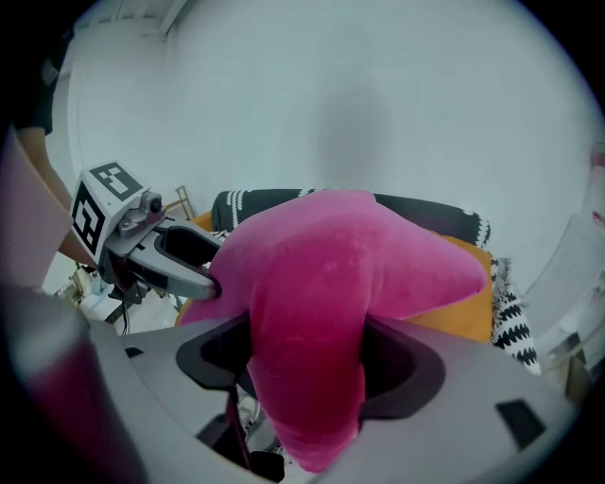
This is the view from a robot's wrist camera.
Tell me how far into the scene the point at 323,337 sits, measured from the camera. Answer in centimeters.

Around 6.7 centimeters

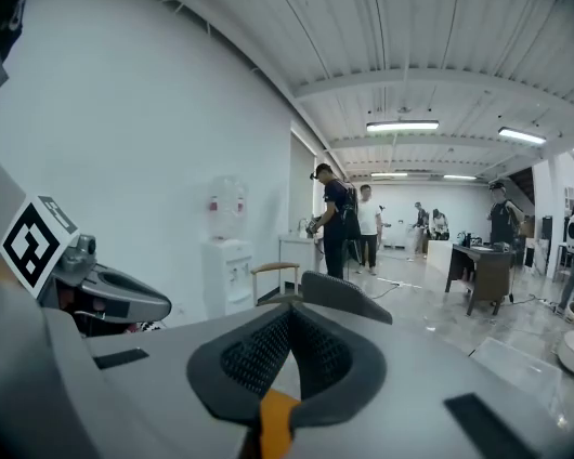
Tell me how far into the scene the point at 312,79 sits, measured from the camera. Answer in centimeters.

Around 186.3 centimeters

